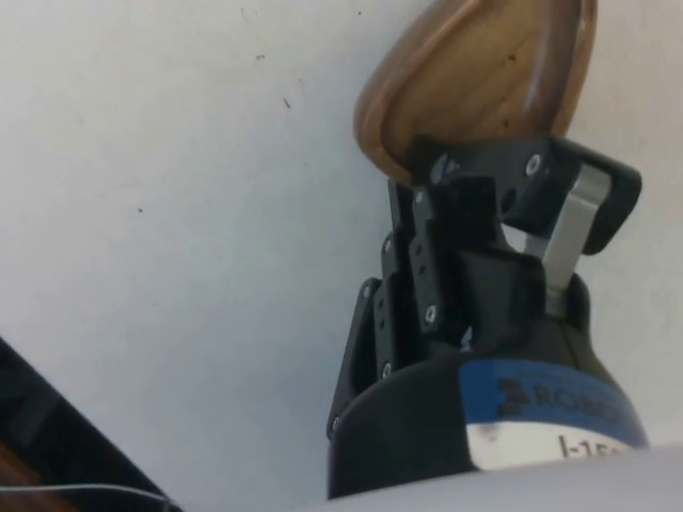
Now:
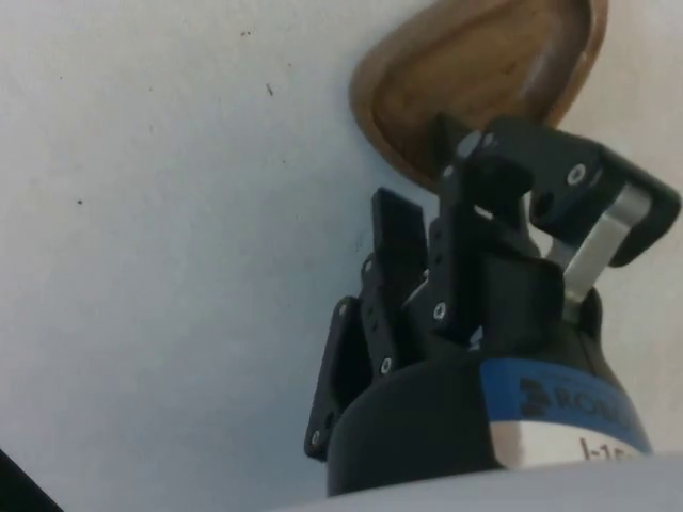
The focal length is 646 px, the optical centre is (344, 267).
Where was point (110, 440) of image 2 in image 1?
[184, 415]
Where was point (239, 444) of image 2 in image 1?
[295, 418]
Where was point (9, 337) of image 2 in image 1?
[91, 327]
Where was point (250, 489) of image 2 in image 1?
[309, 458]
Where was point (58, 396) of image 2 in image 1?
[136, 377]
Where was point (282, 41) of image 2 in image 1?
[292, 60]
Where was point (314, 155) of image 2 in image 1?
[331, 158]
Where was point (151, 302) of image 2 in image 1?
[205, 293]
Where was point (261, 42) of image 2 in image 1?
[275, 63]
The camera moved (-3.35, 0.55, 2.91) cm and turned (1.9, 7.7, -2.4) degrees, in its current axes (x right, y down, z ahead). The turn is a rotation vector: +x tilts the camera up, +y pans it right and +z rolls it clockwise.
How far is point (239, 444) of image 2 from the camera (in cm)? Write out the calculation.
In image 1: (295, 418)
Lens distortion: small
Corrected for the turn = (295, 418) rotated by (-1.9, -7.7, 2.4) degrees = (198, 440)
Parallax in x = 198 - 239 = -41 px
Pixels from centre = 198 - 344 = -146 px
Depth = (focal length * move right - pixels from centre * move ahead) / parallax = (646 * (-3.35) - (-146) * 2.91) / (-41) = (-2164.1 - (-424.86)) / (-41) = -1739.24 / (-41) = 42.4 cm
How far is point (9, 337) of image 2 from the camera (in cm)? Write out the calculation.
In image 1: (91, 327)
Lens distortion: small
Corrected for the turn = (91, 327) rotated by (-1.9, -7.7, 2.4) degrees = (-19, 340)
Parallax in x = -19 - 9 = -28 px
Pixels from centre = -19 - 344 = -363 px
Depth = (focal length * move right - pixels from centre * move ahead) / parallax = (646 * (-3.35) - (-363) * 2.91) / (-28) = (-2164.1 - (-1056.33)) / (-28) = -1107.77 / (-28) = 39.6 cm
